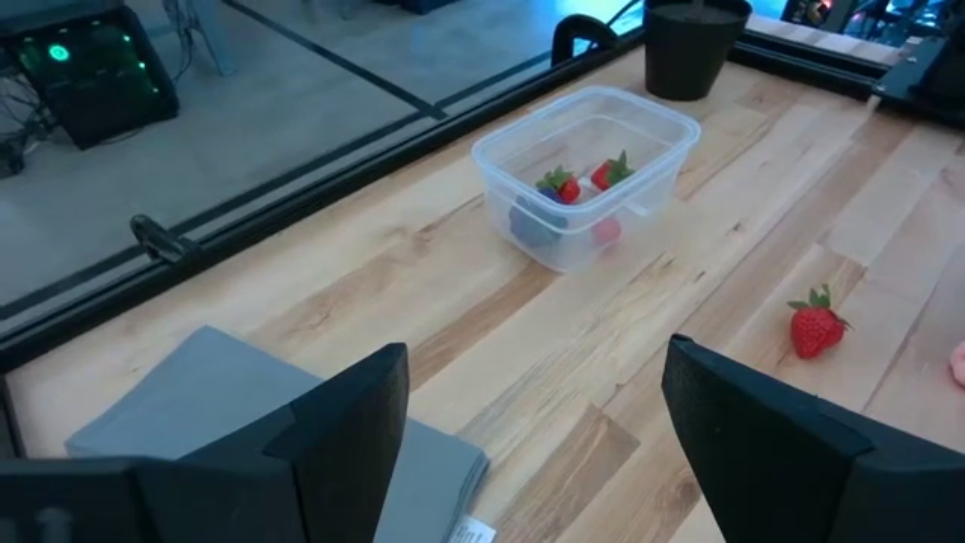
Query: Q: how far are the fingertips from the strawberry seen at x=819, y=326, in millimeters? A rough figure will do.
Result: about 316 millimetres
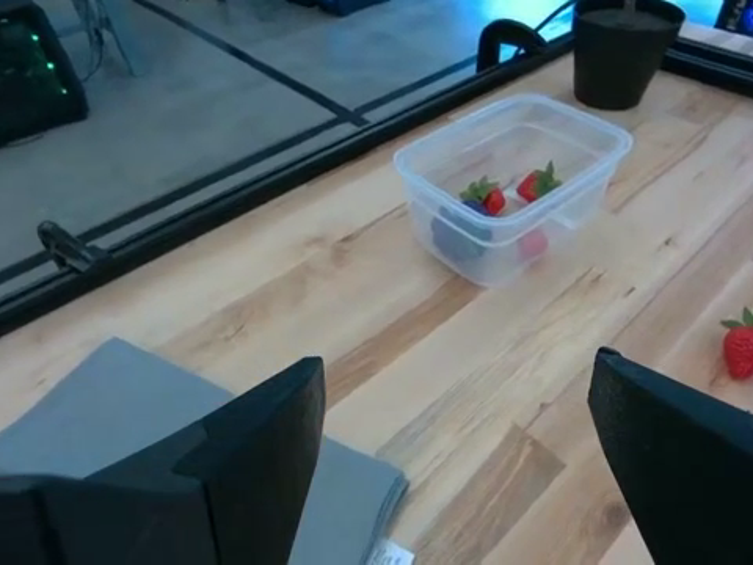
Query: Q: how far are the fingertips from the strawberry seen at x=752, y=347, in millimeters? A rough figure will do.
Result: about 317 millimetres
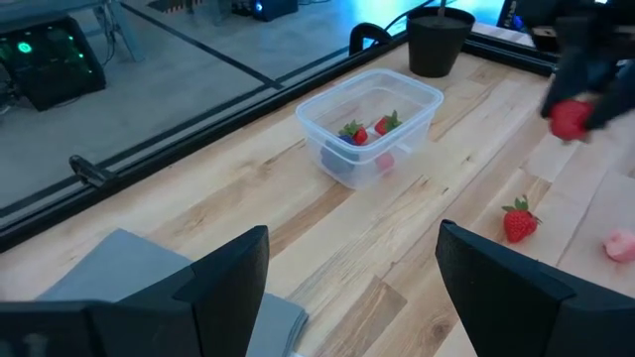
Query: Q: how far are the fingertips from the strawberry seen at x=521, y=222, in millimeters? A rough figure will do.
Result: about 311 millimetres
